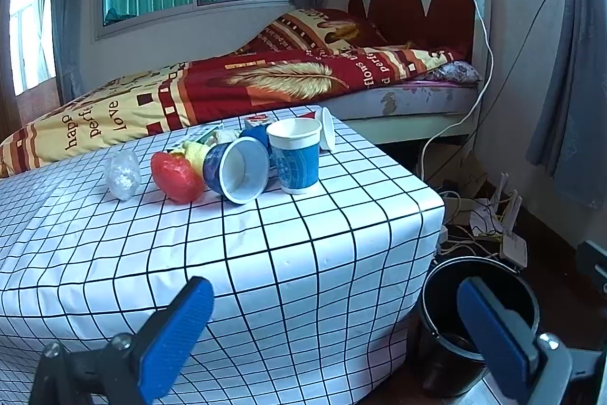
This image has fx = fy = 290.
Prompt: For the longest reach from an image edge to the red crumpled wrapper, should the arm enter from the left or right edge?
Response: right

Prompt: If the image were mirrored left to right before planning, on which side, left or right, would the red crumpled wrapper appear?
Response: right

